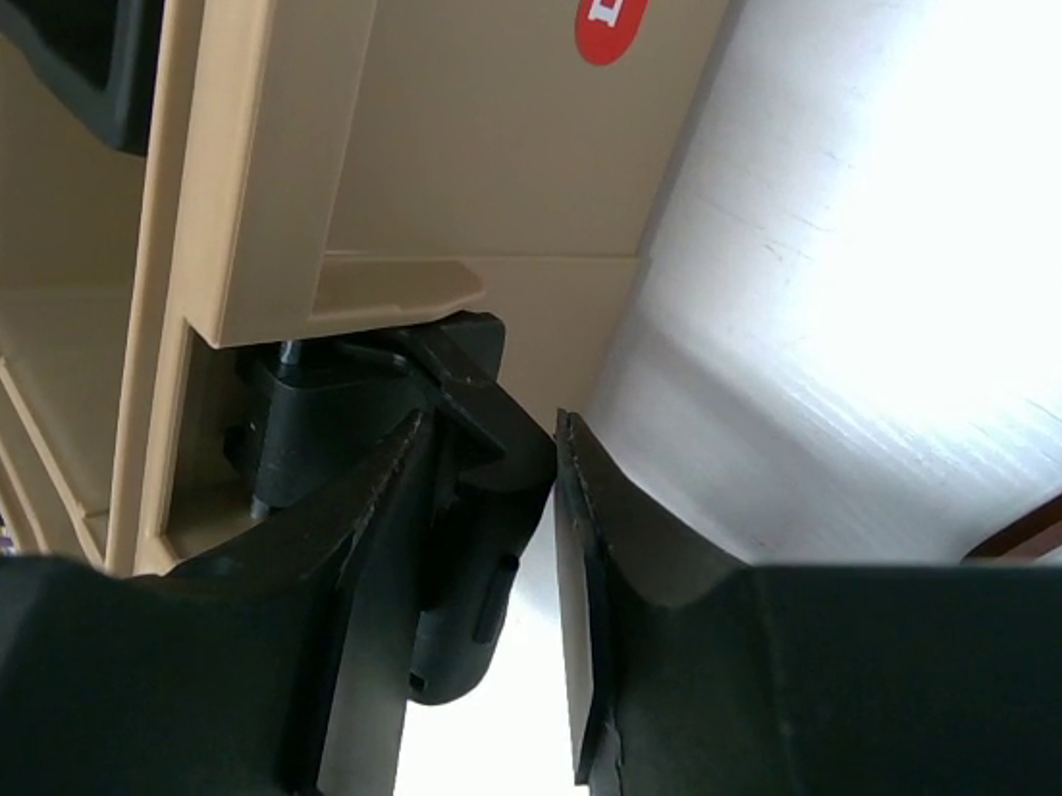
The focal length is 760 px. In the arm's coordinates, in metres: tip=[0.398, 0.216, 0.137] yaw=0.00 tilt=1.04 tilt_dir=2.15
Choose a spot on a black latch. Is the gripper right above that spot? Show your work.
Black latch: pixel (473, 451)
Spot straight below the gripper: (773, 377)
Error right in the picture ≈ 0.008 m, ignoring height (the point only appears left of the landing spot because of the viewpoint)
Error up in the picture ≈ -0.001 m
Picture right, in the arm's axes = (cos(yaw), sin(yaw)) = (cos(0.00), sin(0.00)) = (1.000, 0.000)
Picture up, in the arm's axes = (-sin(yaw), cos(yaw)) = (0.000, 1.000)
Move = error right * picture right + error up * picture up = 0.008 * (1.000, 0.000) + (-0.001) * (0.000, 1.000) = (0.008, -0.001) m
New position = tip + move = (0.398, 0.216) + (0.008, -0.001) = (0.406, 0.215) m
Distance to move = sqrt(0.008^2 + (-0.001)^2) = 0.008 m
Lined up (within 0.02 m)? 0.008 < 0.02, so yes
